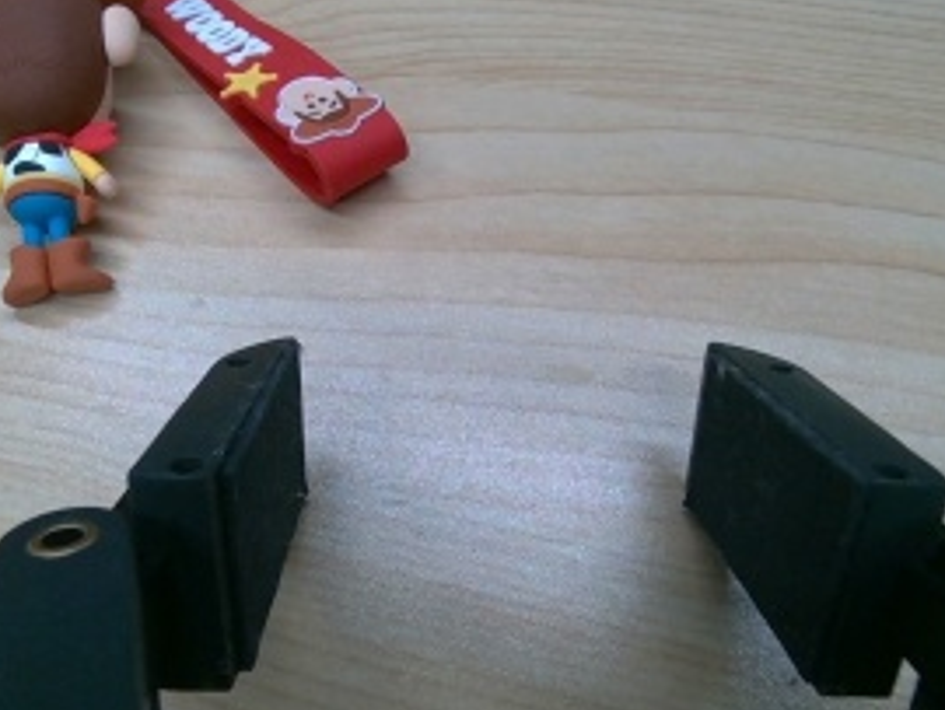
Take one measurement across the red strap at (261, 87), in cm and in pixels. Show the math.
Actual size ~ 1.8 cm
Edges: (233, 116), (302, 47)
Size in the image = sqrt((302 - 233)**2 + (116 - 47)**2) = 98 px
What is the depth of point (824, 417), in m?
0.075
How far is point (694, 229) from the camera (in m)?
0.133
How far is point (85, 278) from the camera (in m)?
0.120
